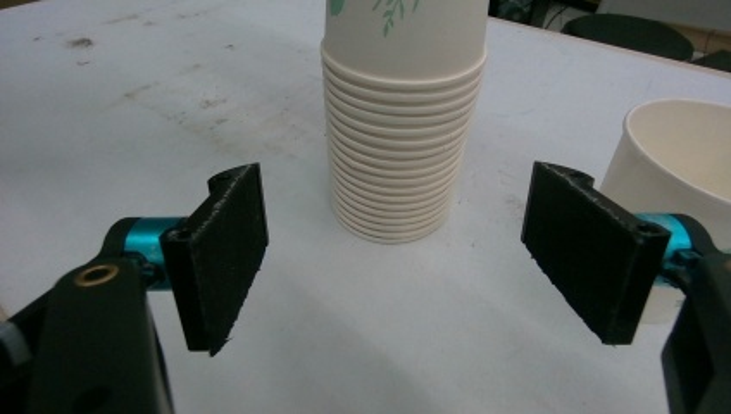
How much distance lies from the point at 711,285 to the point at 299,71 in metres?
0.338

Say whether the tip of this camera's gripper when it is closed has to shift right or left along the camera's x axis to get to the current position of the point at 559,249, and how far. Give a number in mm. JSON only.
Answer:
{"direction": "right", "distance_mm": 40}

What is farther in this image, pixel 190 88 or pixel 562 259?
pixel 190 88

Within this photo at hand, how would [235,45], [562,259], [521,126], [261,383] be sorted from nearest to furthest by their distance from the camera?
[562,259]
[261,383]
[521,126]
[235,45]

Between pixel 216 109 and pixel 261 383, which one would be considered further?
pixel 216 109

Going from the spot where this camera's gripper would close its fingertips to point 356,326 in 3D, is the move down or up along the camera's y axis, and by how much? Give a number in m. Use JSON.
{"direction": "down", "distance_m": 0.048}

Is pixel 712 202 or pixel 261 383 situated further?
pixel 261 383

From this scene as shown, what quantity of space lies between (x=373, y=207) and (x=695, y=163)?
5.87 inches

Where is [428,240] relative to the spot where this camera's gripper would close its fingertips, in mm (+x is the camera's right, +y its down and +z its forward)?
(26, 12, 94)

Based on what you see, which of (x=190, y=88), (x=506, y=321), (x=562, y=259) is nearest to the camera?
(x=562, y=259)

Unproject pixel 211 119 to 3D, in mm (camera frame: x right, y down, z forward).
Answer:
(-119, -67, 289)

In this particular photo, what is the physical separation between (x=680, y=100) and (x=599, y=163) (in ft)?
0.335

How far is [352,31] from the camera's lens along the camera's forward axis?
0.447 feet

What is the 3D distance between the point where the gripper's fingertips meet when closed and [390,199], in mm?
70

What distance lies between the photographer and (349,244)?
0.669 feet

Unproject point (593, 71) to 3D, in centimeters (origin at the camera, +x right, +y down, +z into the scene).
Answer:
(21.9, -12.9, 35.6)

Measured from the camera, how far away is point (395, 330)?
169 millimetres

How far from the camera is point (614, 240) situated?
7.6cm

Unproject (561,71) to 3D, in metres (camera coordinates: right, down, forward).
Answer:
(0.187, -0.129, 0.356)

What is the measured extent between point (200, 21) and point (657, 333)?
503mm

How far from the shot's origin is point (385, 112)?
0.150 metres

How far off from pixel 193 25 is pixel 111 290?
45.8cm

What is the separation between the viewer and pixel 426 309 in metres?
0.177

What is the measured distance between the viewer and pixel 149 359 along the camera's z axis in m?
0.050

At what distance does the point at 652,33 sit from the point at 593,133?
1.008 m

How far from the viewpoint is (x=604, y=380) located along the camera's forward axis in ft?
0.509

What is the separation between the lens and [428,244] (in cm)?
20.5
